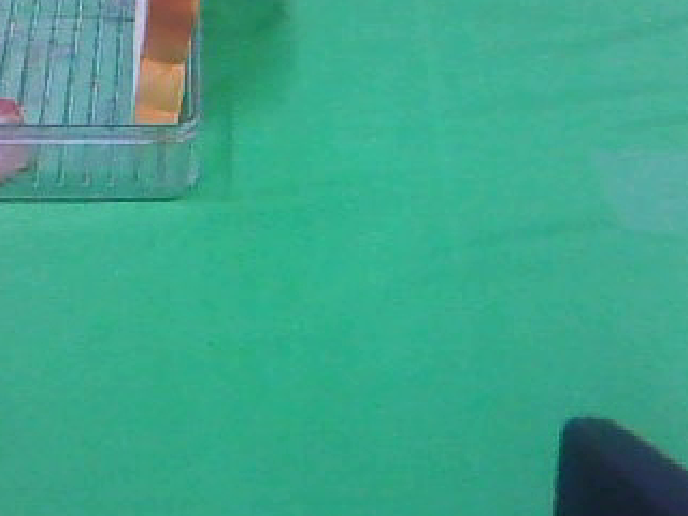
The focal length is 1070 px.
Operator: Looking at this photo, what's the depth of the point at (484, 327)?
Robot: roughly 0.430 m
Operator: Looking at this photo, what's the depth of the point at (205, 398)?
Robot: roughly 0.397 m
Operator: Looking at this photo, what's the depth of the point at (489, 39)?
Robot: roughly 0.536 m
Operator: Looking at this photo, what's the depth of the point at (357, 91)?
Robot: roughly 0.506 m
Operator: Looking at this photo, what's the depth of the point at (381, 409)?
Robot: roughly 0.403 m
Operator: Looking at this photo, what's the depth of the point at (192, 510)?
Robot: roughly 0.370 m
